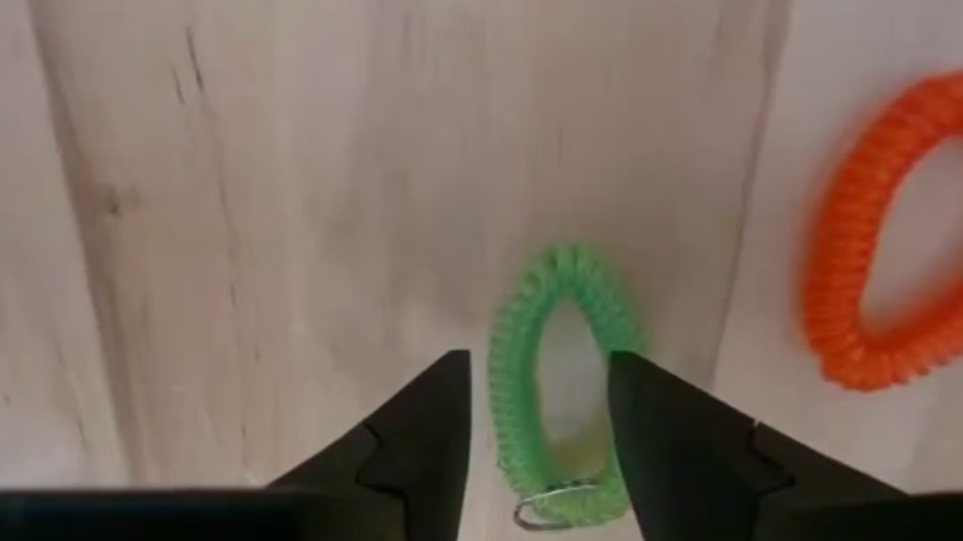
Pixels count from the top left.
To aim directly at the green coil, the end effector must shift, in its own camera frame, up.
